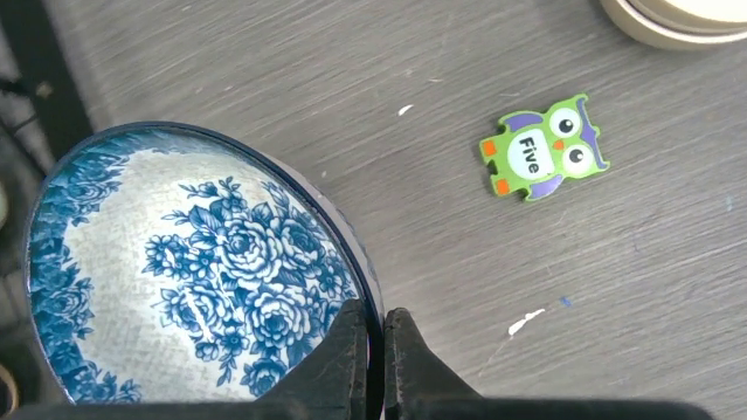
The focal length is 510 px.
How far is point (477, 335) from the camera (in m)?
0.335
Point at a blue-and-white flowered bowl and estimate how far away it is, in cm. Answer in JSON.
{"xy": [196, 264], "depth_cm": 16.7}
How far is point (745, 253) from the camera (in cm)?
30.9
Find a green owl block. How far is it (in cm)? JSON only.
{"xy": [545, 151], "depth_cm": 30.4}
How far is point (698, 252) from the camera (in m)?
0.312
